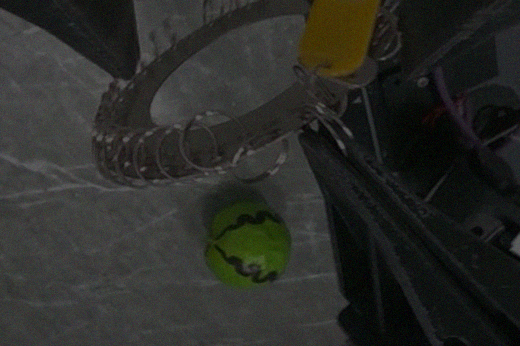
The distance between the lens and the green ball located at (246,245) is 507 millimetres.
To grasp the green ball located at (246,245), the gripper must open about 78 millimetres.
